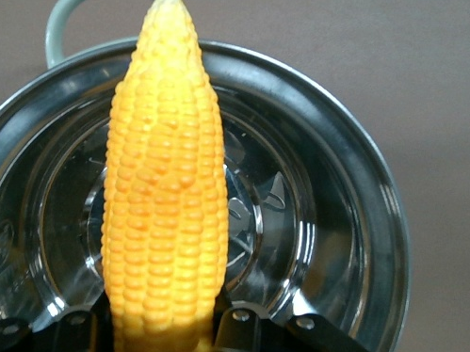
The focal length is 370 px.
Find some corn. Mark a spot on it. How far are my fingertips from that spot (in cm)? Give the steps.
Where the fingertips would meet: at (168, 283), depth ≈ 16.4 cm
Corn: at (166, 205), depth ≈ 11.6 cm
Ahead = object depth - fingertip depth = 11.6 - 16.4 = -4.8 cm
Right of the fingertips ≈ 0.2 cm
Down from the fingertips ≈ -4.2 cm
Distance = sqrt(ahead^2 + right^2 + down^2) = sqrt((-4.8)^2 + 0.2^2 + (-4.2)^2) = 6.4 cm
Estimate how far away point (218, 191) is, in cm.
12.4
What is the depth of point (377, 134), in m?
0.312
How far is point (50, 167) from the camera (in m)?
0.206
